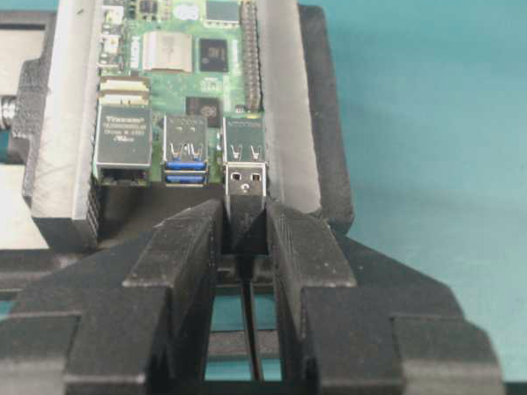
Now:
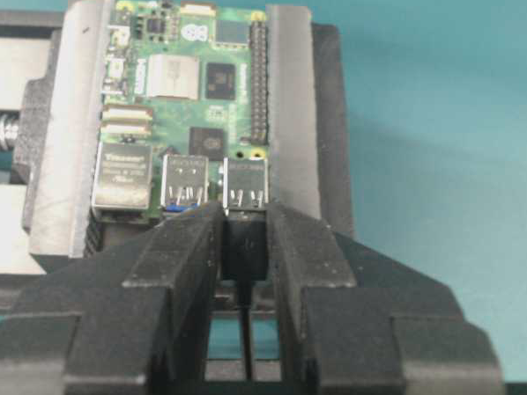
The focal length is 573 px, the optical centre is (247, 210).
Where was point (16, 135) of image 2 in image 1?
[13, 113]
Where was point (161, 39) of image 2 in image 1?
[154, 18]
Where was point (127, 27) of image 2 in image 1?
[121, 7]
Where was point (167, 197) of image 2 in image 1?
[168, 153]
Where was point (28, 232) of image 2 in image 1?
[29, 201]
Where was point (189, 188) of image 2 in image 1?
[190, 145]
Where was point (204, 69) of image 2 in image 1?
[196, 44]
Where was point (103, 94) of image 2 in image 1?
[100, 68]
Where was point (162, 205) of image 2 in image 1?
[164, 161]
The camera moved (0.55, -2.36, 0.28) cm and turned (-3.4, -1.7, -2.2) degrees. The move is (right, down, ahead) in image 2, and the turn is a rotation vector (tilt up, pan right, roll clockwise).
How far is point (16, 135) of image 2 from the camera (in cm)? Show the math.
In image 1: (13, 113)
Lens distortion: small
Without the rotation = (13, 113) rotated by (3.4, 1.7, 2.2) degrees = (34, 70)
Disparity in y = 70 - 135 = -65 px
Pixels from centre = 70 - 210 = -140 px
Depth = (focal length · move down - pixels from centre · move ahead) / disparity = (573 · (-2.36) - (-140) · 0.28) / (-65) = (-1352.28 - (-39.2)) / (-65) = -1313.08 / (-65) = 20.2 cm
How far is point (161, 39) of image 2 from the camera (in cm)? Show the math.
In image 1: (154, 18)
Lens distortion: small
Without the rotation = (154, 18) rotated by (3.4, 1.7, 2.2) degrees = (178, -23)
Disparity in y = -23 - 39 = -62 px
Pixels from centre = -23 - 210 = -233 px
Depth = (focal length · move down - pixels from centre · move ahead) / disparity = (573 · (-2.36) - (-233) · 0.28) / (-62) = (-1352.28 - (-65.24)) / (-62) = -1287.04 / (-62) = 20.8 cm
